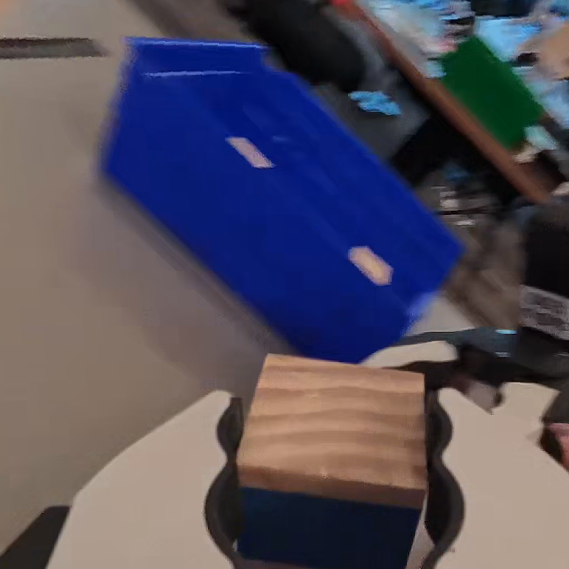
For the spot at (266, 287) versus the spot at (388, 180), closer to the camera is the spot at (266, 287).
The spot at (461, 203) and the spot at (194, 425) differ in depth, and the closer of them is the spot at (194, 425).
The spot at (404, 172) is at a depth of 1907 mm.
